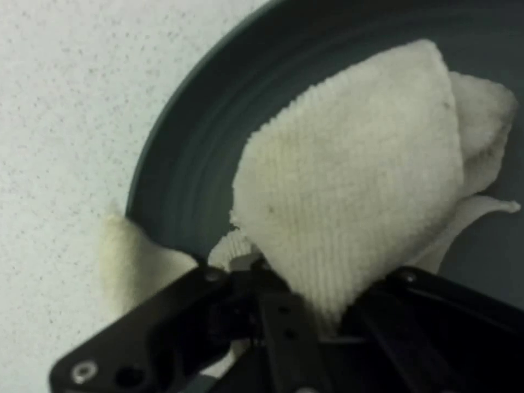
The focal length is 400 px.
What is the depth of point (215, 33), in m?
0.173
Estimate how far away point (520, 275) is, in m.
0.172
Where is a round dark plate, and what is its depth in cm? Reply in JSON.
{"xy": [304, 39], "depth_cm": 15.1}
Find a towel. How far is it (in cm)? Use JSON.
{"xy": [367, 165], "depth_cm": 12.0}
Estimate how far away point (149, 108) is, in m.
0.195
